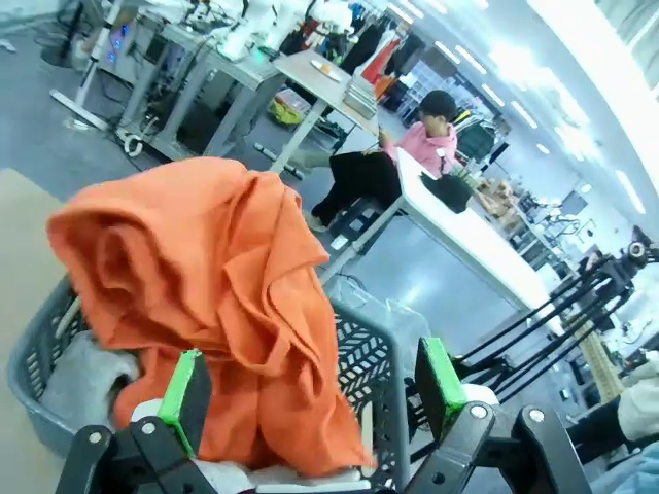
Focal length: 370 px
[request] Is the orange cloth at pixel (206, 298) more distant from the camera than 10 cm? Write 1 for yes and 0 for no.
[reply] 1
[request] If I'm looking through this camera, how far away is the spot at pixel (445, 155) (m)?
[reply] The depth is 1.896 m.
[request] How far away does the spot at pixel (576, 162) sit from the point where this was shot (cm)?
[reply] Somewhere near 469.8 cm.
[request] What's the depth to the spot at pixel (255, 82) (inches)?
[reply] I'd say 61.5 in.
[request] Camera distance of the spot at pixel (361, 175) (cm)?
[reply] Approximately 228.4 cm.
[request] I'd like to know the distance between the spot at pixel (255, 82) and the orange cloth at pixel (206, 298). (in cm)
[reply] Just about 157.8 cm.
